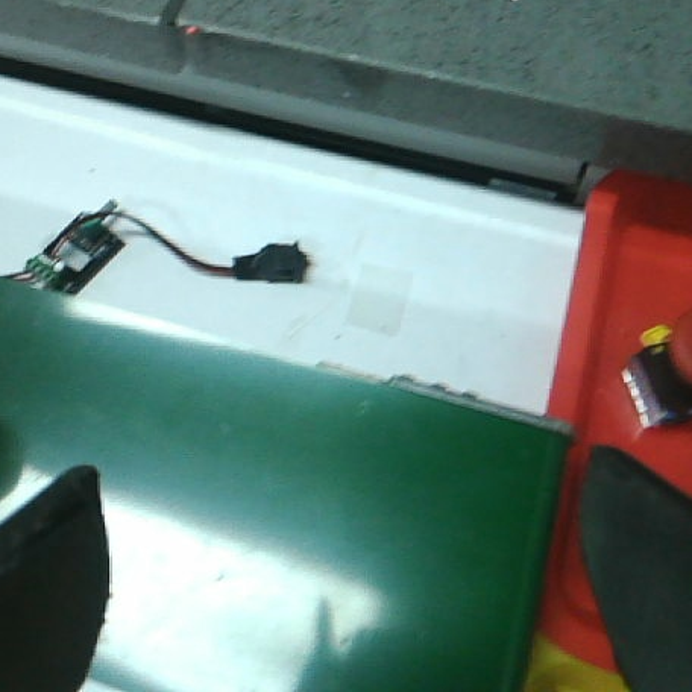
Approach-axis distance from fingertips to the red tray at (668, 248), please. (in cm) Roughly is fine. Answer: 30 centimetres
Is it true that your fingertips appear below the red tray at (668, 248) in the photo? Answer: yes
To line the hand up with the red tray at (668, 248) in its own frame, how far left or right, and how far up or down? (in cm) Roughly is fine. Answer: 18 centimetres to the right / 4 centimetres down
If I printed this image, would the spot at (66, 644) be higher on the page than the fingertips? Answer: no
